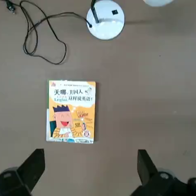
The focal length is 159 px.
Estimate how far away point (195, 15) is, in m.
0.583
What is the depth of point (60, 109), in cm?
60.4
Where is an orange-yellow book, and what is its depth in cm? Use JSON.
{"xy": [71, 111], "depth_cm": 60.3}
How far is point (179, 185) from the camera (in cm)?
9.4
